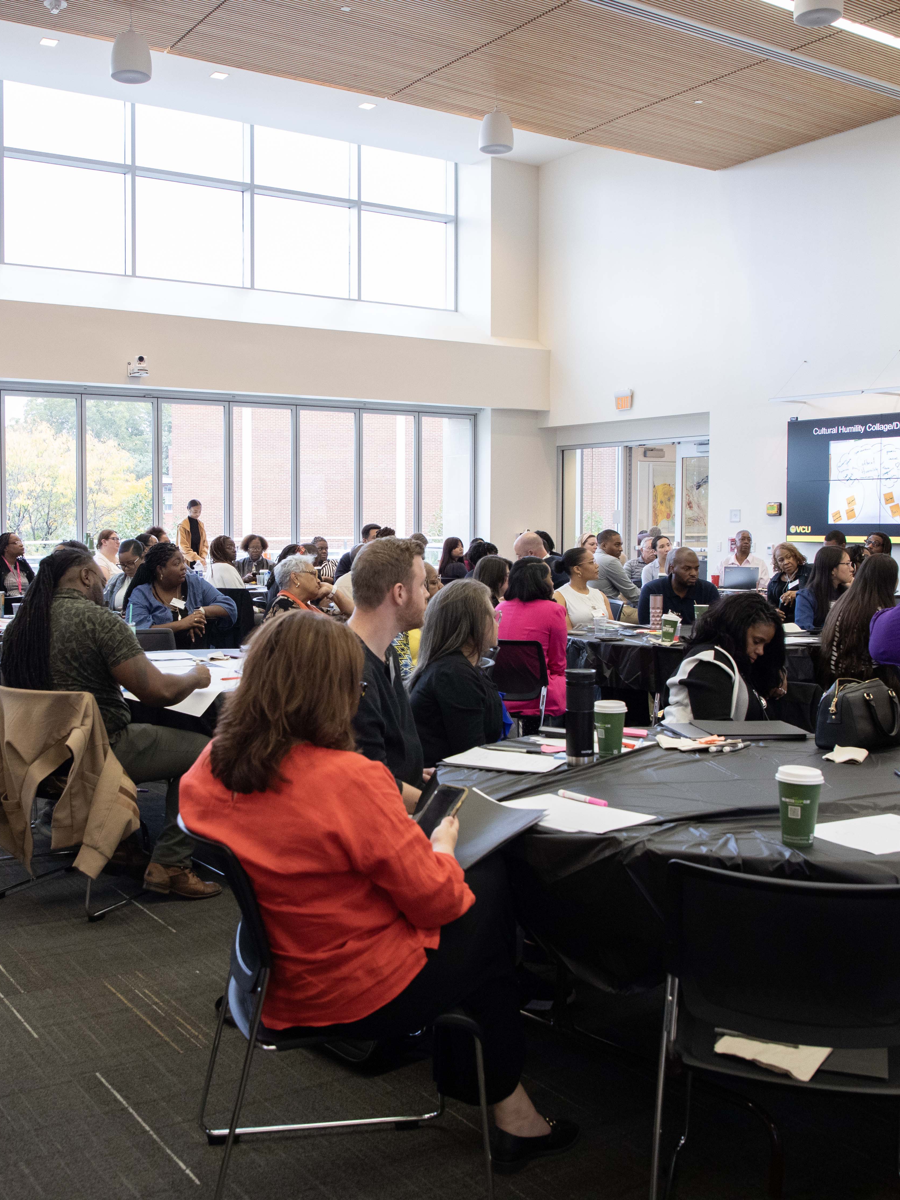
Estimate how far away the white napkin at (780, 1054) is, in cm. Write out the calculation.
Edges: (713, 1047), (822, 1064)
Physical span ~ 20.2 cm
Span in pixels = sqrt((822 - 713)**2 + (1064 - 1047)**2) = 110 px
Focal length ~ 1100 px
Depth = focal length * physical span / span in pixels = 1100 * 20.2 / 110 = 202.0 cm
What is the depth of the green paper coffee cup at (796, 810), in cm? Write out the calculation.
Edges: (798, 765), (800, 846)
Physical span ~ 16.5 cm
Span in pixels = sqrt((800 - 798)**2 + (846 - 765)**2) = 81 px
Depth = focal length * physical span / span in pixels = 1100 * 16.5 / 81 = 224.1 cm
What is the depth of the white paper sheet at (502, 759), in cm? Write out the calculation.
Edges: (441, 762), (564, 761)
Physical span ~ 34.2 cm
Span in pixels = sqrt((564 - 441)**2 + (762 - 761)**2) = 123 px
Depth = focal length * physical span / span in pixels = 1100 * 34.2 / 123 = 305.9 cm
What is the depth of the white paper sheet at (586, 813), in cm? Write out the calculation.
Edges: (502, 803), (654, 817)
Physical span ~ 34.4 cm
Span in pixels = sqrt((654 - 502)**2 + (817 - 803)**2) = 153 px
Depth = focal length * physical span / span in pixels = 1100 * 34.4 / 153 = 247.3 cm
